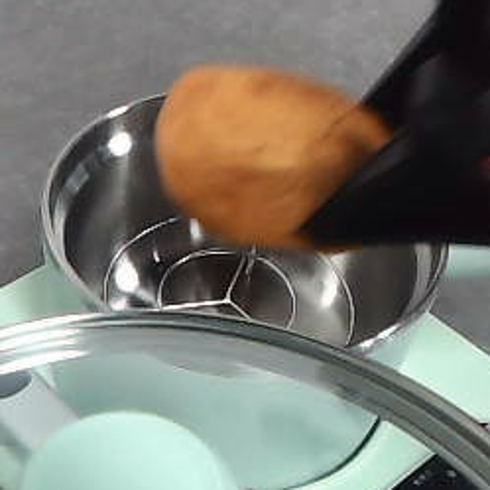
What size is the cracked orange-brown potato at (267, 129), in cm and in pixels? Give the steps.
Actual size ≈ 6.5 cm
Edge pixels: (203, 224), (305, 76)
Size in the image = √((305 − 203)² + (224 − 76)²) = 180 px
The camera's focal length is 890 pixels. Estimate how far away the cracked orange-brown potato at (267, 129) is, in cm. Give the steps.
Depth = focal length × actual size ÷ size in the image = 890 × 6.5 ÷ 180 = 32.1 cm
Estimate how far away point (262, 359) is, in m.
0.180
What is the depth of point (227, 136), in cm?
31.7
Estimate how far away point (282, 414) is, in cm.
33.3
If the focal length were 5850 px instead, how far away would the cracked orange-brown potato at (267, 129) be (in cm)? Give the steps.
Depth = focal length × actual size ÷ size in the image = 5850 × 6.5 ÷ 180 = 211.2 cm
